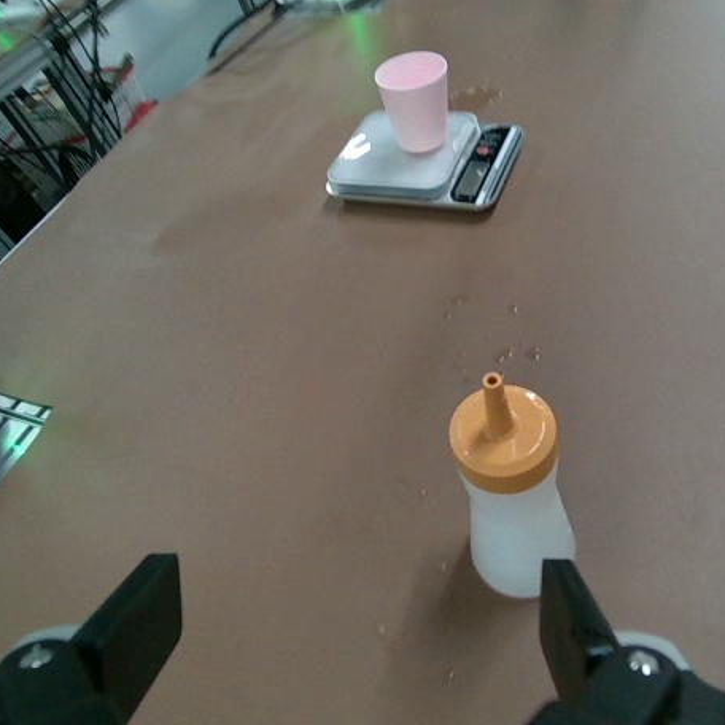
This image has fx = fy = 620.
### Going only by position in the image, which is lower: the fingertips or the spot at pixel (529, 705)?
the spot at pixel (529, 705)

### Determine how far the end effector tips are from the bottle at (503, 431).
14.5 centimeters

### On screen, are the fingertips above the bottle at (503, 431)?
no

